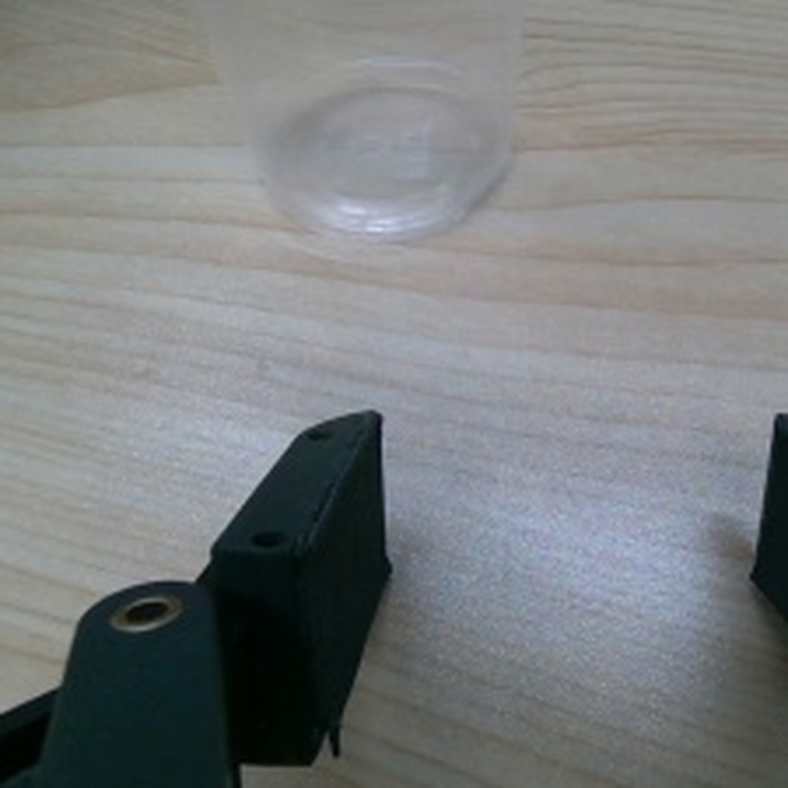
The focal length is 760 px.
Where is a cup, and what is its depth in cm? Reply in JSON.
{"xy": [372, 120], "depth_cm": 15.9}
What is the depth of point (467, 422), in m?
0.121
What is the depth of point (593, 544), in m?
0.111
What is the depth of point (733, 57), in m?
0.171
